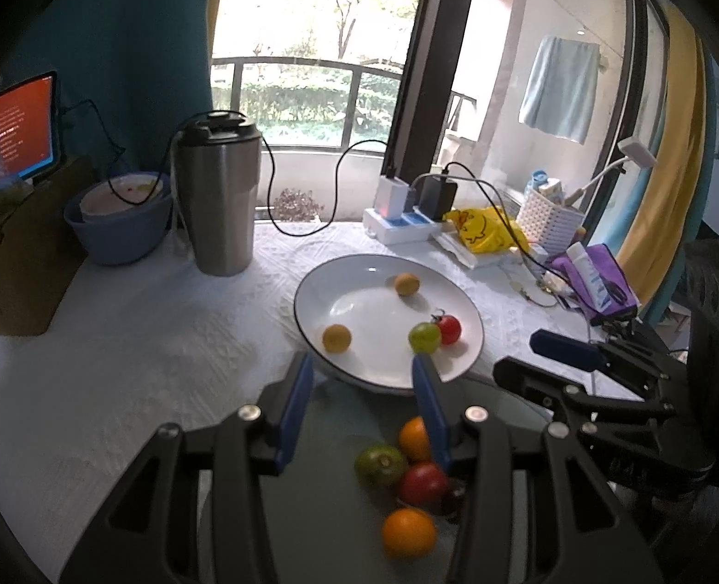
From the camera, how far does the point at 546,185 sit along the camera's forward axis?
1.294ft

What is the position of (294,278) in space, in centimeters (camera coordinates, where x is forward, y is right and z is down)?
(31.0, -7.2, -1.5)

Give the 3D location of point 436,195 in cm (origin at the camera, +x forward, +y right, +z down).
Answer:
(40.6, 11.9, -14.8)

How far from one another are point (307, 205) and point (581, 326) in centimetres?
166.6

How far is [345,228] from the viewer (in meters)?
0.42

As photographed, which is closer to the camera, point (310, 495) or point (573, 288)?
point (310, 495)

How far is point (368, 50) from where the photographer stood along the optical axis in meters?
1.37

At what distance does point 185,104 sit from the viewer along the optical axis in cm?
21.7

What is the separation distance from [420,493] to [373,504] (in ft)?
0.11

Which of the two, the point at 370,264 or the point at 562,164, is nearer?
the point at 370,264

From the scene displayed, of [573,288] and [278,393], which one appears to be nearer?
[278,393]

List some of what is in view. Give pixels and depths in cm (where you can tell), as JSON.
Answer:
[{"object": "dark tray", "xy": [325, 523], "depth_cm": 13.0}, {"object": "red fruit", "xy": [424, 483], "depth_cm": 13.7}, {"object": "green fruit", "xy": [380, 465], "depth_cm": 14.5}, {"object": "blue bowl", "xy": [118, 223]}]

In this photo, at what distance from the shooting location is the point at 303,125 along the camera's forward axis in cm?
161.5

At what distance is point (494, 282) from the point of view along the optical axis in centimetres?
37.1

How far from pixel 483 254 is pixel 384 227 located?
0.15 meters

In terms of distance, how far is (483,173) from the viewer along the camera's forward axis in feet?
6.64

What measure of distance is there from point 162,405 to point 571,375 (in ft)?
1.34

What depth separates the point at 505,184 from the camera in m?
2.02
